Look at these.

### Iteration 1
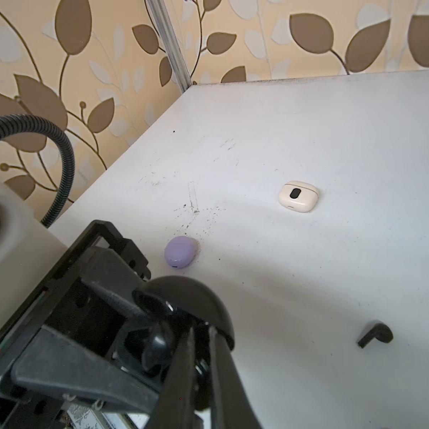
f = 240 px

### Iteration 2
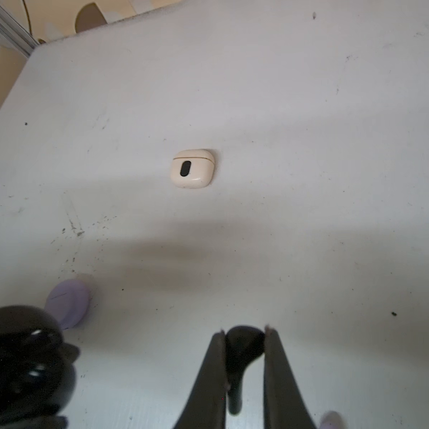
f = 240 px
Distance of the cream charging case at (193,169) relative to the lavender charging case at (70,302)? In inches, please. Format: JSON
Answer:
{"value_in": 7.4}

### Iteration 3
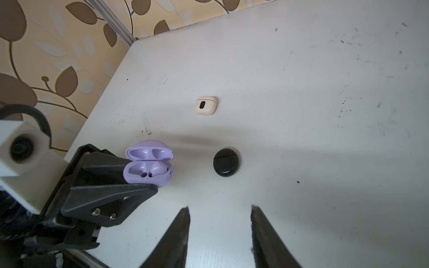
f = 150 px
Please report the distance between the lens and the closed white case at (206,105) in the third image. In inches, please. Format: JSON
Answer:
{"value_in": 13.6}
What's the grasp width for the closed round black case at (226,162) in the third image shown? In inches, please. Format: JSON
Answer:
{"value_in": 1.9}
